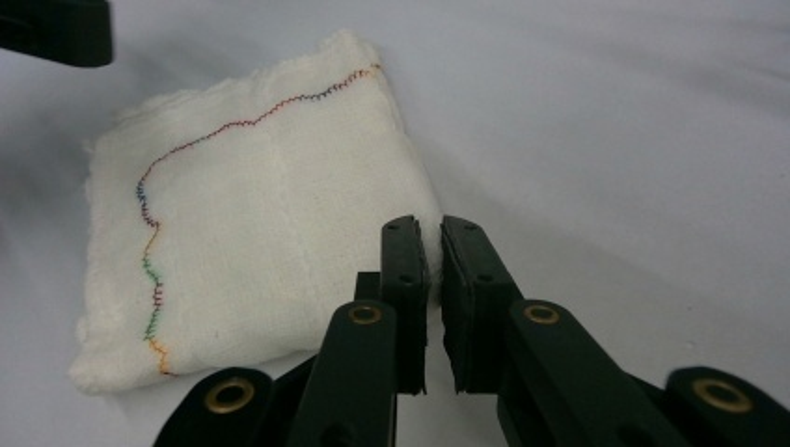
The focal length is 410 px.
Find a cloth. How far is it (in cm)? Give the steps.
Location: (256, 172)
Opposite edges: (86, 276), (418, 158)
Apparent size = √((418 − 86)² + (276 − 158)²) = 352 px
Physical size ≈ 14.3 cm
Depth = focal length × physical size / apparent size = 410 × 14.3 / 352 = 16.7 cm
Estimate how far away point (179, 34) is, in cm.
24.6
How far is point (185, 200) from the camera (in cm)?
17.4
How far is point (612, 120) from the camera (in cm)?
14.5
